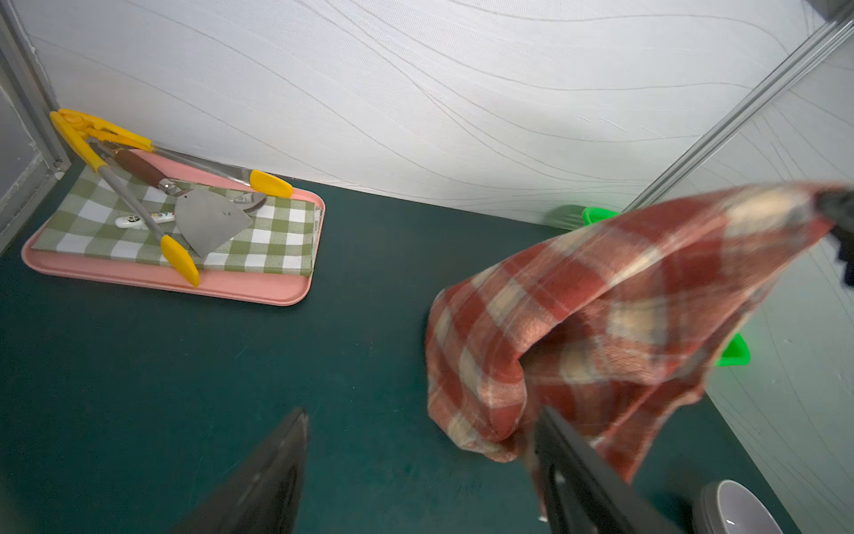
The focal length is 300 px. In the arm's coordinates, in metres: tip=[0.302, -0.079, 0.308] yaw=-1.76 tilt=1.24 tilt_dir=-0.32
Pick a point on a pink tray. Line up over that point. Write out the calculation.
Pink tray: pixel (258, 295)
Going straight down, the gripper lands at: (320, 517)
Offset right in the image ≈ -0.132 m
Offset up in the image ≈ 0.215 m
Image right, in the arm's axes = (cos(yaw), sin(yaw)) = (cos(-1.76), sin(-1.76)) = (-0.188, -0.982)
Image up, in the arm's axes = (-sin(yaw), cos(yaw)) = (0.982, -0.188)
Move = offset right * image right + offset up * image up = -0.132 * (-0.188, -0.982) + 0.215 * (0.982, -0.188) = (0.236, 0.089) m
New position = tip + move = (0.302, -0.079) + (0.236, 0.089) = (0.538, 0.010) m
Length of the move = sqrt(0.236^2 + 0.089^2) = 0.252 m
Lined up before moving (within 0.02 m)? 0.252 >= 0.02, so no
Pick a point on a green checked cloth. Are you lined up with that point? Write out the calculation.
Green checked cloth: pixel (277, 235)
Going straight down, the gripper lands at: (320, 517)
Offset right in the image ≈ -0.138 m
Offset up in the image ≈ 0.313 m
Image right, in the arm's axes = (cos(yaw), sin(yaw)) = (cos(-1.76), sin(-1.76)) = (-0.188, -0.982)
Image up, in the arm's axes = (-sin(yaw), cos(yaw)) = (0.982, -0.188)
Move = offset right * image right + offset up * image up = -0.138 * (-0.188, -0.982) + 0.313 * (0.982, -0.188) = (0.333, 0.077) m
New position = tip + move = (0.302, -0.079) + (0.333, 0.077) = (0.635, -0.002) m
Length of the move = sqrt(0.333^2 + 0.077^2) = 0.342 m
Lined up (within 0.02 m)? 0.342 >= 0.02, so no
